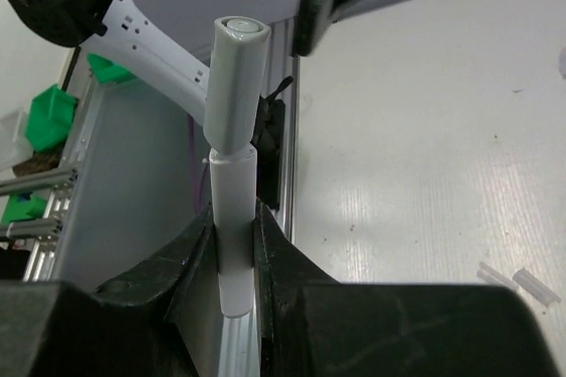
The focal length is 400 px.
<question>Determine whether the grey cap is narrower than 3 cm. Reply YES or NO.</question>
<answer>YES</answer>
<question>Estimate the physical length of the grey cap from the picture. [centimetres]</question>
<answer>3.4</answer>
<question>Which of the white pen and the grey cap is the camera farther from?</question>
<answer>white pen</answer>
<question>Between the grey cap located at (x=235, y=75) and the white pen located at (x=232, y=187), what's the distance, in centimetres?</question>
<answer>3.5</answer>
